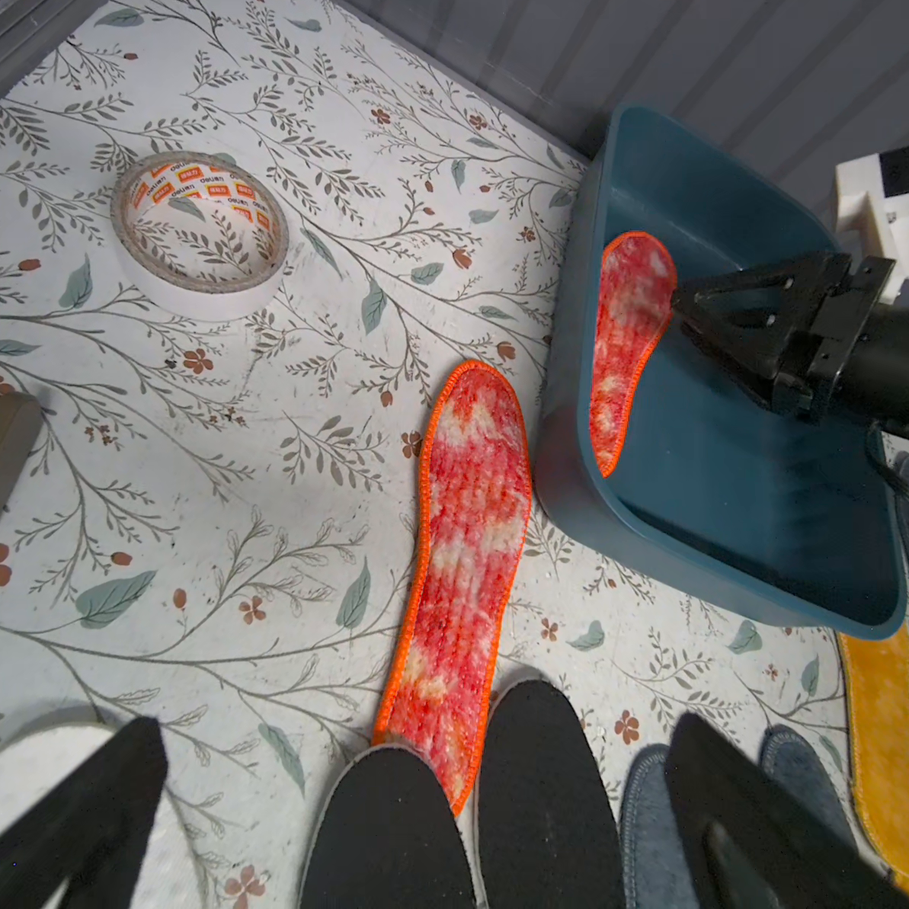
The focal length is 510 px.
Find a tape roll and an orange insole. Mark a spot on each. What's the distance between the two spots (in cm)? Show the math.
Tape roll: at (197, 218), depth ~ 30.6 cm
Orange insole: at (472, 459), depth ~ 31.0 cm
Gap in the image plane ~ 21.3 cm
Depth gap = 31.0 - 30.6 = 0.4 cm
Total distance = sqrt(gap in the image plane**2 + depth gap**2) = sqrt(21.3**2 + 0.4**2) = 21.3 cm
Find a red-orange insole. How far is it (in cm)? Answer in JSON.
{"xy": [639, 275], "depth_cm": 40.7}
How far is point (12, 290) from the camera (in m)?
0.253
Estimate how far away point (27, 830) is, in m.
0.067
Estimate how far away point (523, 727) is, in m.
0.268
